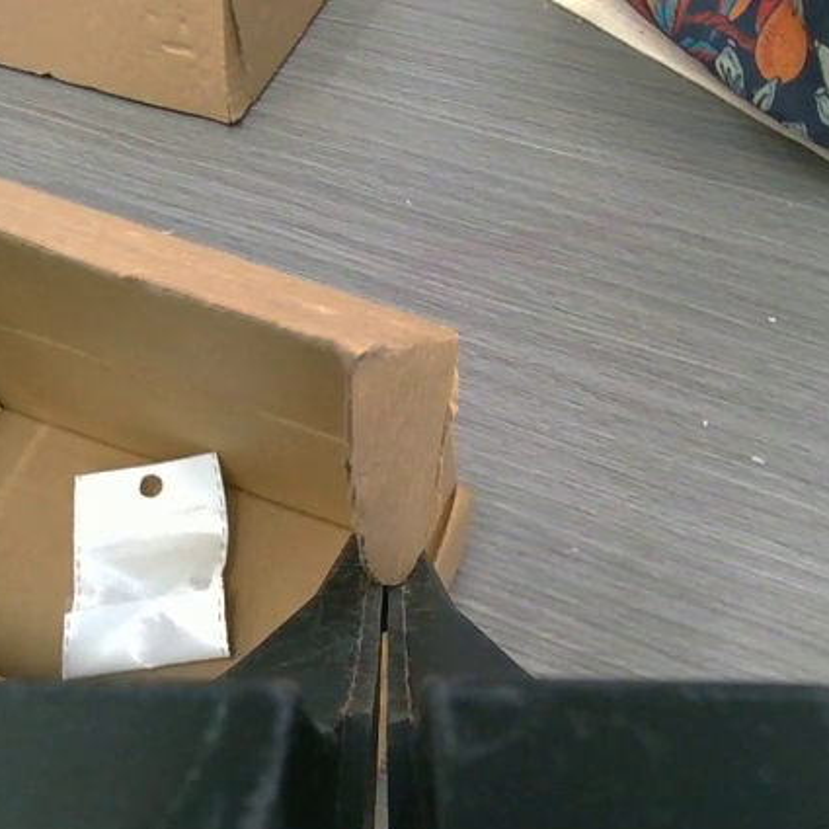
- If the two vertical halves of the frame changed places, would the white paper tag at (151,525) be found to the left of the centre line?
- no
- Would it be wrong to say the white paper tag at (151,525) is in the left half of the picture?
- no
